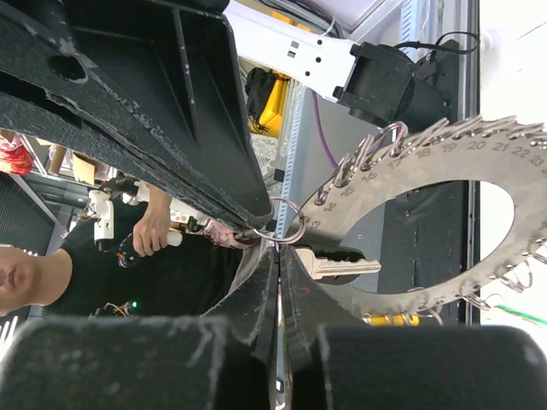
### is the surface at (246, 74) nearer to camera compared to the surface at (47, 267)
No.

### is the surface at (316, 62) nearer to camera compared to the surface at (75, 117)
No.

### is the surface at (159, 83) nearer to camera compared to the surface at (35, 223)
Yes.

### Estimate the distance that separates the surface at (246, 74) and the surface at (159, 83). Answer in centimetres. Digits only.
276.6

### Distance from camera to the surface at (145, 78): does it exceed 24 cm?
No.

